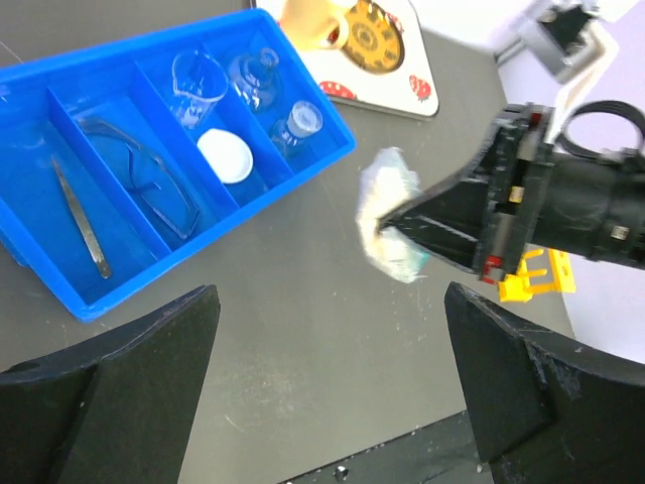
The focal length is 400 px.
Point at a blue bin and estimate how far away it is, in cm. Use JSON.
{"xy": [115, 81], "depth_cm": 39.2}
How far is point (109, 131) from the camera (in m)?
0.410
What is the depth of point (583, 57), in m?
0.188
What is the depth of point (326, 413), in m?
0.462
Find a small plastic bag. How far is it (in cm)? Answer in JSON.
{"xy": [388, 184], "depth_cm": 27.4}
